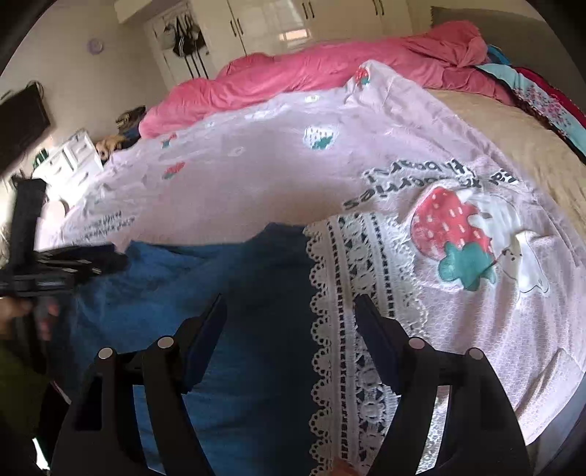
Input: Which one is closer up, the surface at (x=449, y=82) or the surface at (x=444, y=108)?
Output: the surface at (x=444, y=108)
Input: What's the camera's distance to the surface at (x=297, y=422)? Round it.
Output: 0.10 m
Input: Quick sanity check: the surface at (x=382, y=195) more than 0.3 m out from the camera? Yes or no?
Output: no
